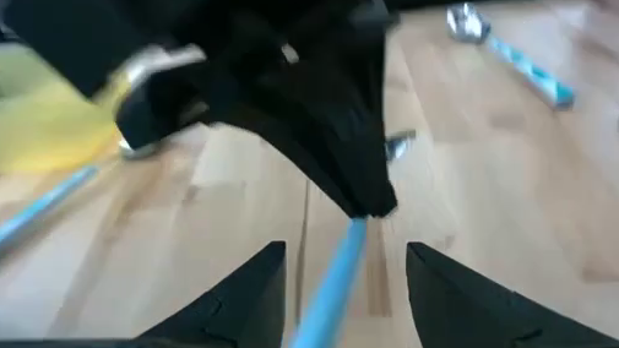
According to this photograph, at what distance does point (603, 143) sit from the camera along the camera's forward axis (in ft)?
0.828

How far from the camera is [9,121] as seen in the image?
0.305 metres

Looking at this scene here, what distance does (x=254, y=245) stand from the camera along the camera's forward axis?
0.227m

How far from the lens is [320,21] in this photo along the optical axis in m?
0.132

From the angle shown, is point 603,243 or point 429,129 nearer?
point 603,243

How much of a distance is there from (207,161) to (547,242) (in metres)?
0.229

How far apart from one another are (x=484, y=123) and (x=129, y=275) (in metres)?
0.258

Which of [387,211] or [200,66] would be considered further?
[387,211]

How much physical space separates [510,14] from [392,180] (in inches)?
12.72

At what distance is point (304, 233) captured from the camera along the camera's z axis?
0.228 m

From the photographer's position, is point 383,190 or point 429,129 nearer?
point 383,190

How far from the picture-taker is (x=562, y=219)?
8.20 inches

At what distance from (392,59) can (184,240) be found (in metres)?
0.275

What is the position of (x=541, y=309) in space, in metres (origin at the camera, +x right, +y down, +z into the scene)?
(0.040, 0.023, 0.067)

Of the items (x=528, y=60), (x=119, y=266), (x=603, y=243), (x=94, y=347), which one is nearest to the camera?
(x=94, y=347)

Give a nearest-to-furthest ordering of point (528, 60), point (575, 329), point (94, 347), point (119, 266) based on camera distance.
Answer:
point (94, 347), point (575, 329), point (119, 266), point (528, 60)

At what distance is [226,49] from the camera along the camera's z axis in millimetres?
140

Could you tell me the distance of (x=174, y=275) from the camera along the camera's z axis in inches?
8.57

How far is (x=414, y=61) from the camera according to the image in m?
0.390

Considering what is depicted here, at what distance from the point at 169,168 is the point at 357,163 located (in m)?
0.195

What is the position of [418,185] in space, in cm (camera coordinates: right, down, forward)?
(6.8, 0.7, 24.7)

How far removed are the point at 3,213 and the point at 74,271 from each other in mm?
107

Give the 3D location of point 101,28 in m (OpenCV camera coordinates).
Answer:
(-0.051, -0.036, 0.099)
